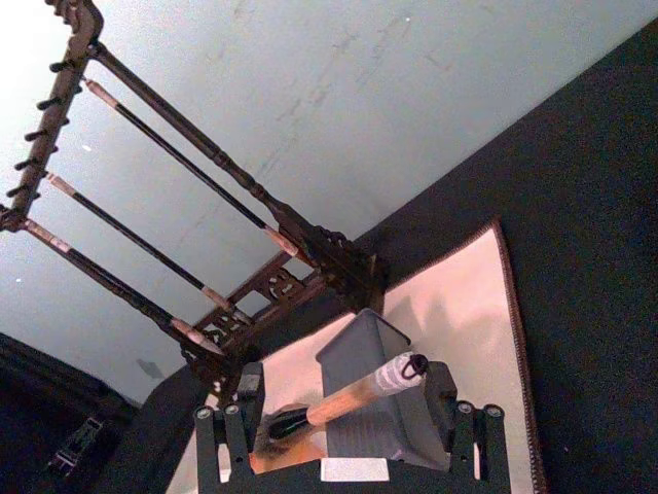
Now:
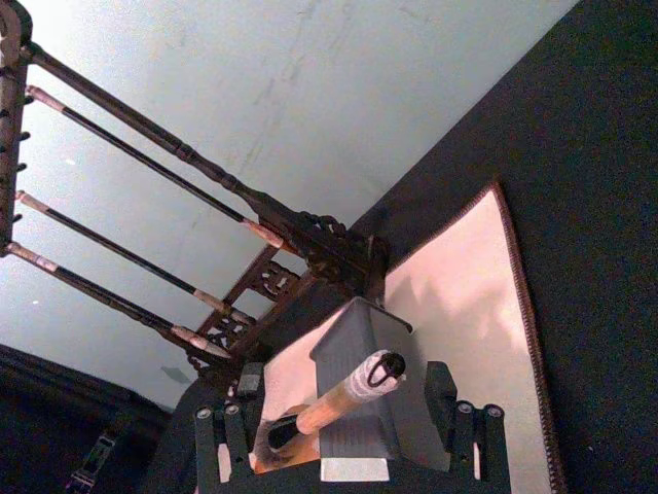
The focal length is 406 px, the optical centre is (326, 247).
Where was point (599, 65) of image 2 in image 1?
[593, 134]
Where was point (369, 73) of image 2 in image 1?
[389, 108]
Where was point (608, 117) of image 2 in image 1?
[597, 180]
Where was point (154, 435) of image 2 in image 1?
[121, 431]
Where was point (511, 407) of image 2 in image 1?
hidden
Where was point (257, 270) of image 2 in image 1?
[267, 274]
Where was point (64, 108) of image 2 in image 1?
[117, 104]
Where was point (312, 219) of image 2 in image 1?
[324, 233]
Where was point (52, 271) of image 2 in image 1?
[65, 252]
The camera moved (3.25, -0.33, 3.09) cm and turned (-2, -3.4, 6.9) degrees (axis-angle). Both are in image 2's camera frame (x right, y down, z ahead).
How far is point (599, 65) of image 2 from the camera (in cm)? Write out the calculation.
Match in image 1: (593, 134)
Lens distortion: small
With the camera's turn undone = (593, 134) rotated by (2, 3.4, -6.9) degrees = (615, 79)
Shift in x = 615 − 599 = 16 px
Pixels from centre = 615 − 326 = 289 px
Depth = (focal length × move right − pixels from centre × move ahead) ÷ shift = (406 × 3.25 − 289 × 3.09) ÷ 16 = (1319.5 − 893.01) ÷ 16 = 426.49 ÷ 16 = 26.7 cm
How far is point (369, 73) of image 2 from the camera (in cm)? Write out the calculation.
Match in image 1: (389, 108)
Lens distortion: small
With the camera's turn undone = (389, 108) rotated by (2, 3.4, -6.9) degrees = (396, 82)
Shift in x = 396 − 369 = 27 px
Pixels from centre = 396 − 326 = 70 px
Depth = (focal length × move right − pixels from centre × move ahead) ÷ shift = (406 × 3.25 − 70 × 3.09) ÷ 27 = (1319.5 − 216.3) ÷ 27 = 1103.2 ÷ 27 = 40.9 cm
